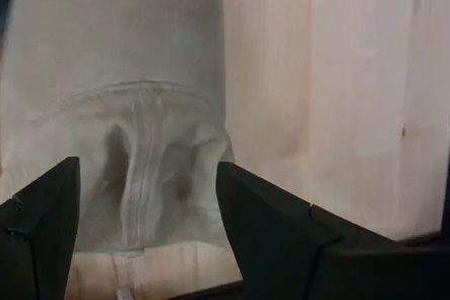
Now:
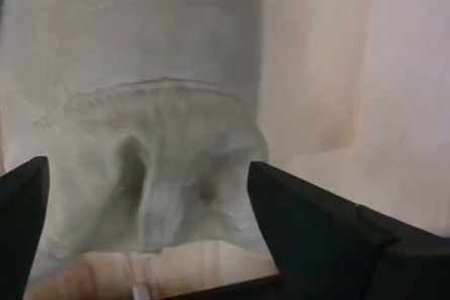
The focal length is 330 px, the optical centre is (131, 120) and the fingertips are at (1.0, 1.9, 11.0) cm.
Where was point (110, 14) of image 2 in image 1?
[99, 28]
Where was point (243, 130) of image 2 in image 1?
[209, 126]
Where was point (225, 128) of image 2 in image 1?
[195, 124]
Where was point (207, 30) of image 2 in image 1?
[179, 42]
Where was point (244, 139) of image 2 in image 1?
[210, 131]
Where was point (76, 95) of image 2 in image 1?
[70, 94]
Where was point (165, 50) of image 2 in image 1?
[144, 57]
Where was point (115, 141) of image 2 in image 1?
[102, 135]
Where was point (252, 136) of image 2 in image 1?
[218, 131]
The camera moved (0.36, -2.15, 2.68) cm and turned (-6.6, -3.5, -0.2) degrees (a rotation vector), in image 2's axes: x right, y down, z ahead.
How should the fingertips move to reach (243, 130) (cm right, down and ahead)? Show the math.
Same point in image 1: (209, 126)
Lens distortion: small
With the camera's turn undone = (209, 126) rotated by (6.6, 3.5, 0.2) degrees = (231, 88)
Disparity in y = 88 - 130 = -42 px
Pixels from centre = 88 - 120 = -32 px
Depth = (focal length × move down - pixels from centre × move ahead) / disparity = (330 × (-2.15) - (-32) × 2.68) / (-42) = (-709.5 - (-85.76)) / (-42) = -623.74 / (-42) = 14.9 cm
Right of the camera = (x - centre x) × depth / focal length = (243 - 131) × 14.9 / 330 = 5.1 cm
Down from the camera = (y - centre y) × depth / focal length = (130 - 120) × 14.9 / 330 = 0.5 cm
From the fingertips = (right, down, depth) - fingertips = (5.1, 0.5, 14.9) - (1.0, 1.9, 11.0) = (4.1, -1.4, 3.9) cm
Between the fingers? no
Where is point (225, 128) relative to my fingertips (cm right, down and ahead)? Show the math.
Same point in image 1: (195, 124)
Lens distortion: small
With the camera's turn undone = (195, 124) rotated by (6.6, 3.5, 0.2) degrees = (217, 86)
Disparity in y = 86 - 128 = -42 px
Pixels from centre = 86 - 120 = -34 px
Depth = (focal length × move down - pixels from centre × move ahead) / disparity = (330 × (-2.15) - (-34) × 2.68) / (-42) = (-709.5 - (-91.12)) / (-42) = -618.38 / (-42) = 14.7 cm
Right of the camera = (x - centre x) × depth / focal length = (225 - 131) × 14.7 / 330 = 4.2 cm
Down from the camera = (y - centre y) × depth / focal length = (128 - 120) × 14.7 / 330 = 0.4 cm
From the fingertips = (right, down, depth) - fingertips = (4.2, 0.4, 14.7) - (1.0, 1.9, 11.0) = (3.2, -1.5, 3.7) cm
Between the fingers? no
